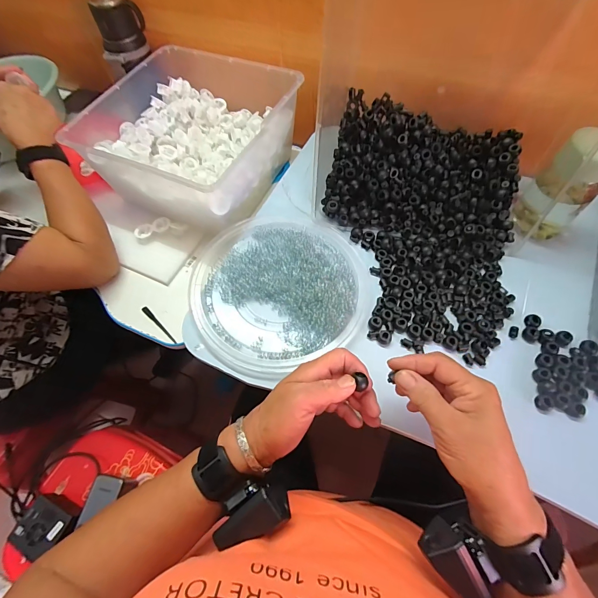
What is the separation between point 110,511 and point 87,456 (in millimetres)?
422

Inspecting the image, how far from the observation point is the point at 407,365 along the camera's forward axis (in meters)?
0.29

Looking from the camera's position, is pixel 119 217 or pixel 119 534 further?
pixel 119 217

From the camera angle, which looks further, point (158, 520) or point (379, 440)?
point (379, 440)

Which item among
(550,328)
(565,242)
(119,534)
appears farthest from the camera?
(565,242)

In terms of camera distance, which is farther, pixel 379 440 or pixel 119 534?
pixel 379 440

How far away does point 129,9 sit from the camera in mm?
565

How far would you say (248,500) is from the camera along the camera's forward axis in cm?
29.1

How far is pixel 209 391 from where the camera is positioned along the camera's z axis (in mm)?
1141

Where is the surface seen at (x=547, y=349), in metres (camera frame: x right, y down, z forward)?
(0.302, 0.061, 0.399)

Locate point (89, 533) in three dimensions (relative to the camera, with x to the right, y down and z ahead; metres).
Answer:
(-0.180, 0.202, 0.282)

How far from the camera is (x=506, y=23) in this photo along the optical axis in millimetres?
425

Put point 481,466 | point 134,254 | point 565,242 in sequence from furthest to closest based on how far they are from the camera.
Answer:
point 134,254, point 565,242, point 481,466

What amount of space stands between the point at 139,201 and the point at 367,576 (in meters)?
0.63

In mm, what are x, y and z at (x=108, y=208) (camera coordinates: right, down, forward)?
(-350, -167, 603)

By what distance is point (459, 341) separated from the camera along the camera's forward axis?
406 millimetres

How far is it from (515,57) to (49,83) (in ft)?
2.81

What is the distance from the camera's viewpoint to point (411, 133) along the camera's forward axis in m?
0.48

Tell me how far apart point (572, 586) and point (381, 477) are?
30.5 centimetres

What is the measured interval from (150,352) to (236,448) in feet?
3.04

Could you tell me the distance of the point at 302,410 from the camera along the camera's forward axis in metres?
0.29

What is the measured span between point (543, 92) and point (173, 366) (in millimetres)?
1139

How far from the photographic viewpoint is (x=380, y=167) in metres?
0.48
